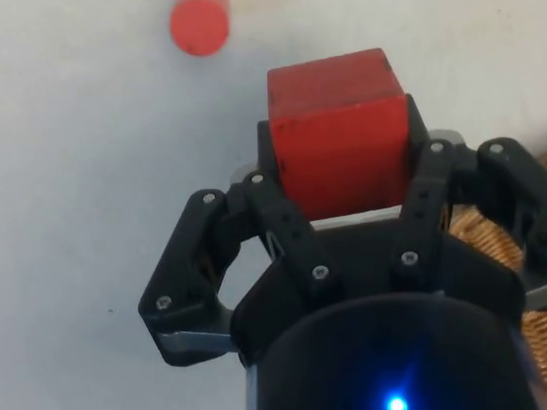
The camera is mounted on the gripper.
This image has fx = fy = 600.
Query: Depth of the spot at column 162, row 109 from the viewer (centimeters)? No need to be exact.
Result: 38 centimeters.
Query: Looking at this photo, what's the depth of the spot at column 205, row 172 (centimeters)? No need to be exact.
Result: 40 centimeters.
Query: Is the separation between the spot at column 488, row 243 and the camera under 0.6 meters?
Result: Yes.
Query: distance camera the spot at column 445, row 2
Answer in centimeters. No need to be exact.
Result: 35 centimeters.
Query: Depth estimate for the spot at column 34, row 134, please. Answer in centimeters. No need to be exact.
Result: 38 centimeters.
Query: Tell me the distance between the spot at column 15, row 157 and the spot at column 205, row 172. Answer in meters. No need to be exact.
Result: 0.12 meters.
